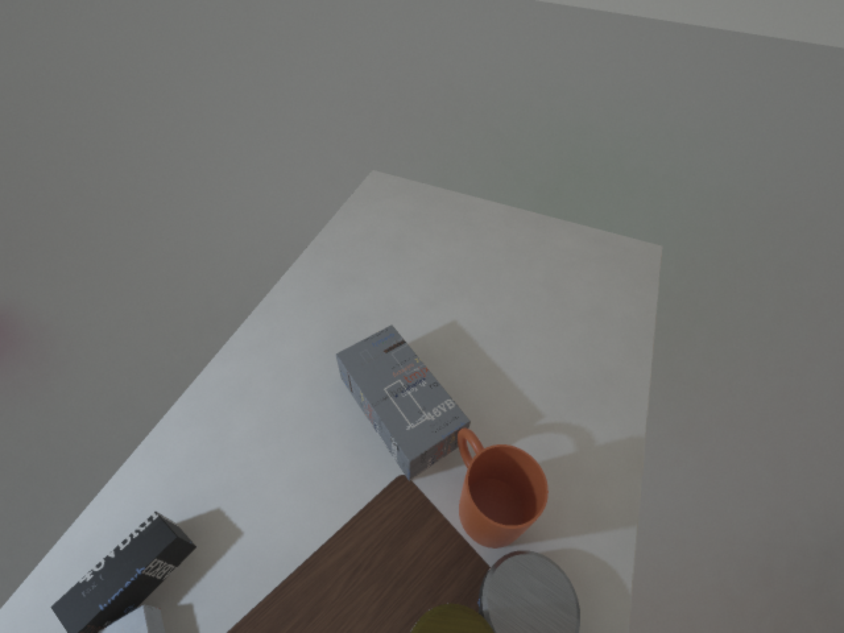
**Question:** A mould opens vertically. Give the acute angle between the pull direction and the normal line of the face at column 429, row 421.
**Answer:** 0°

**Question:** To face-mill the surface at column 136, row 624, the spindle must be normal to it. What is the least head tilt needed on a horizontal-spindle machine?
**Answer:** 90°

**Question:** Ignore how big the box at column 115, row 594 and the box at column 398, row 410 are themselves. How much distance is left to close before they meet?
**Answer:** 20.7 cm

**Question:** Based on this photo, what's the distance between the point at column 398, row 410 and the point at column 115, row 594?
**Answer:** 28.4 cm

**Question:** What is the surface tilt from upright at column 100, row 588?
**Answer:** 90°

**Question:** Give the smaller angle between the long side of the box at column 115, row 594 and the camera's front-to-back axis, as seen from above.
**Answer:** 36°

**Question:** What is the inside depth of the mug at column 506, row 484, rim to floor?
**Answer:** 8.4 cm

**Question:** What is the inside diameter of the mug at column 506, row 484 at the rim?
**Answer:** 6.8 cm

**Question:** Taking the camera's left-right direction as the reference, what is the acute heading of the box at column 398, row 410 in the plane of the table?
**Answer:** 55°

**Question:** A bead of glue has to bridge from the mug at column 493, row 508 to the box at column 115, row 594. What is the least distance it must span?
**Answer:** 26.0 cm

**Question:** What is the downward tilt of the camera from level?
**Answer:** 51°

